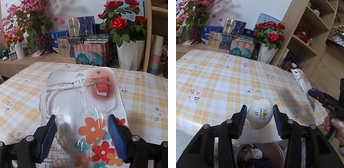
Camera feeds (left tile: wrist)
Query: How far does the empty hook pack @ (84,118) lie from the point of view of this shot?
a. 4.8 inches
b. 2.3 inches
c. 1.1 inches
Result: a
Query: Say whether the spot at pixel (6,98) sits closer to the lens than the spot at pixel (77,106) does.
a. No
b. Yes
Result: a
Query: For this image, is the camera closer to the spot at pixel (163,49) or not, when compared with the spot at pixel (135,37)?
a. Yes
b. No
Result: b
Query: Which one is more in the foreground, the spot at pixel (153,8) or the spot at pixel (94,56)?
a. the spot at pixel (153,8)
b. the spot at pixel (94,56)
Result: a
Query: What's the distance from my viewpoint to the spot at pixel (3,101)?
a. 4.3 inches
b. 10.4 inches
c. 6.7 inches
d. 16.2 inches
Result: d
